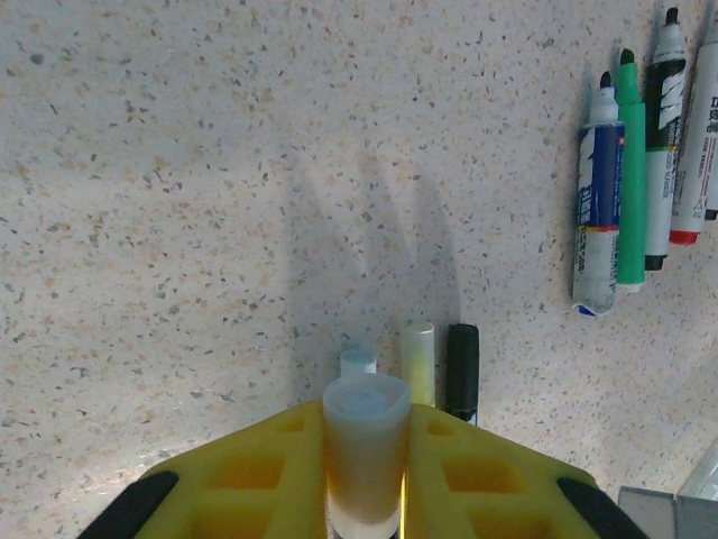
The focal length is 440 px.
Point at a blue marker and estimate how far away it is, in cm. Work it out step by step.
Location: (596, 201)
Opposite edges: (593, 315), (606, 72)
Size in pixels = sqrt((606 - 593)^2 + (315 - 72)^2) = 243 px
Physical size: about 11.8 cm
Distance = focal length * physical size / size in pixels = 440 * 11.8 / 243 = 21.4 cm
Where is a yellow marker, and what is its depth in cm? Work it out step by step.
Location: (417, 362)
Opposite edges: (401, 364), (434, 364)
Size in pixels = 434 - 401 = 33 px
Physical size: about 1.5 cm
Distance = focal length * physical size / size in pixels = 440 * 1.5 / 33 = 20.0 cm
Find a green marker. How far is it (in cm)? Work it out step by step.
Location: (629, 168)
Opposite edges: (632, 52), (632, 291)
Size in pixels = 291 - 52 = 239 px
Physical size: about 12.1 cm
Distance = focal length * physical size / size in pixels = 440 * 12.1 / 239 = 22.3 cm
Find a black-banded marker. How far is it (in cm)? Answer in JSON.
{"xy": [669, 112], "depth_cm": 22.4}
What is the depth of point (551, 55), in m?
0.204
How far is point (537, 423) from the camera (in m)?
0.244
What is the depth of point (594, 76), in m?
0.216
